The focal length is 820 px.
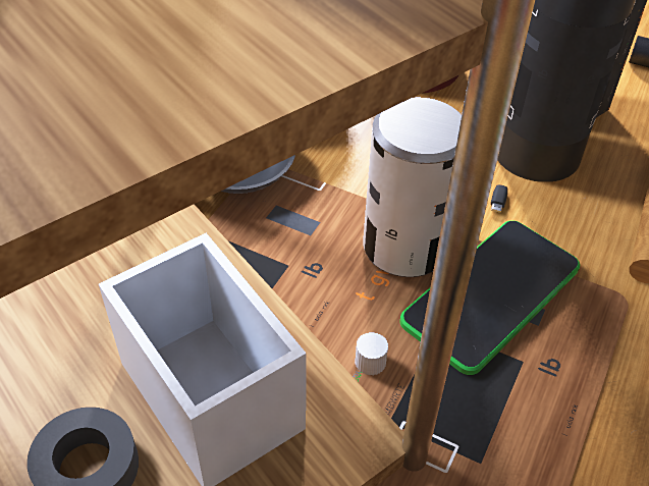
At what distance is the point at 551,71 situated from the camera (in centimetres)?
60.5

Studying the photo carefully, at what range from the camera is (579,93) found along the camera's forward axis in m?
0.61

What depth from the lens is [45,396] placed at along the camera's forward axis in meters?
0.52

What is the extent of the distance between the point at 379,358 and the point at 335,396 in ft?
0.13

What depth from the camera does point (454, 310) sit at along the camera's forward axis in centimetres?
38.3

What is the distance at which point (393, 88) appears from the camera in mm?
261

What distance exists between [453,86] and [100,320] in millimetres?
402

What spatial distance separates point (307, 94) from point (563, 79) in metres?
0.41

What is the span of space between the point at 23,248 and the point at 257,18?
11.2 cm

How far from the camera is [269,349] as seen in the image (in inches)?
18.72

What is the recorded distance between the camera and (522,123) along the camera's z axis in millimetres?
651

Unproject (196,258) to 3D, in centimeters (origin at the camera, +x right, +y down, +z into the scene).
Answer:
(-7.9, 0.9, 50.0)

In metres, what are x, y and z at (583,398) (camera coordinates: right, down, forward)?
(0.172, 0.104, 0.540)

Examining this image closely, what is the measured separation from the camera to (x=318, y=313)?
58.4 cm

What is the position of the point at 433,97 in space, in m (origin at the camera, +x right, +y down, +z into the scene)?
(0.102, -0.136, 0.757)

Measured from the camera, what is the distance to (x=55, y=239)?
0.690 feet
